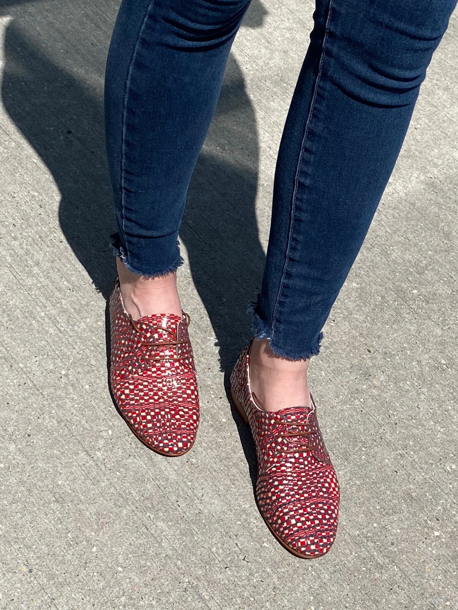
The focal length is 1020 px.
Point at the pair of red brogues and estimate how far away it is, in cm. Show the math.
Pixel: (176, 426)
Endpoints: (110, 316), (334, 521)
Size in the image = sqrt((334 - 110)^2 + (521 - 316)^2) = 304 px
True size: about 34.4 cm
Distance = focal length * true size / size in the image = 1020 * 34.4 / 304 = 115.4 cm
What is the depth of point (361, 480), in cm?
118.6
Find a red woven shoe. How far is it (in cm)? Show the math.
Pixel: (289, 470)
Endpoints: (245, 349), (322, 554)
Size in the image = sqrt((322 - 245)^2 + (554 - 349)^2) = 219 px
True size: about 24.2 cm
Distance = focal length * true size / size in the image = 1020 * 24.2 / 219 = 112.7 cm
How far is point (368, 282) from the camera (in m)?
1.40
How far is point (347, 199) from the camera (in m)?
0.99
